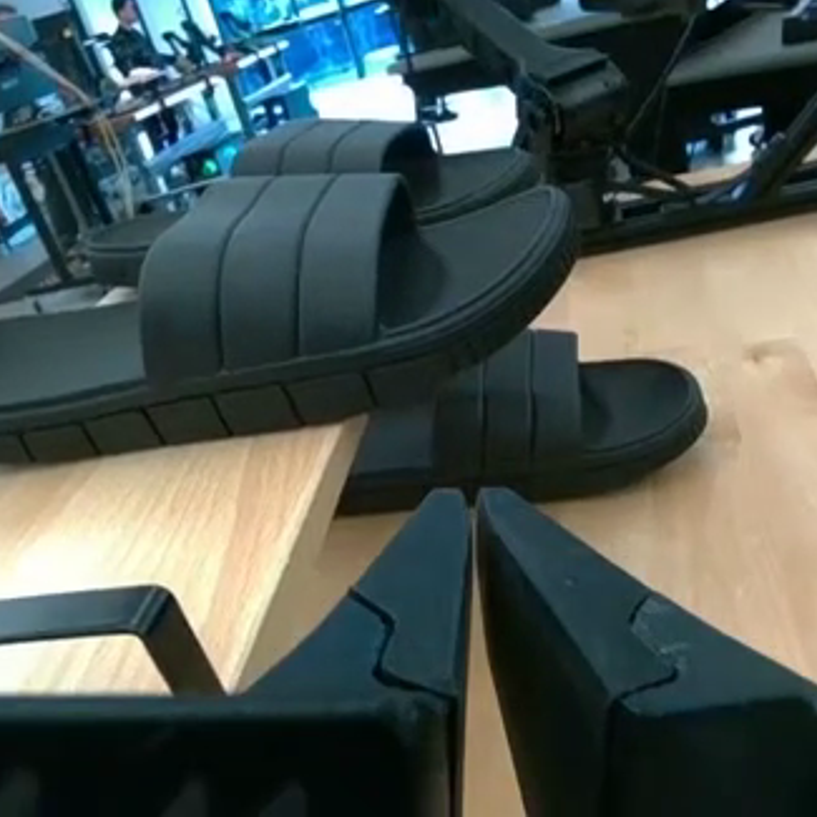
### Measure the width of the strap near column 260, row 277 from the image. Tell me briefly.
Around 7.6 centimetres across.

### Depth of the strap near column 260, row 277 from the viewer? Tell me briefly.
The strap near column 260, row 277 sits about 25.4 centimetres away.

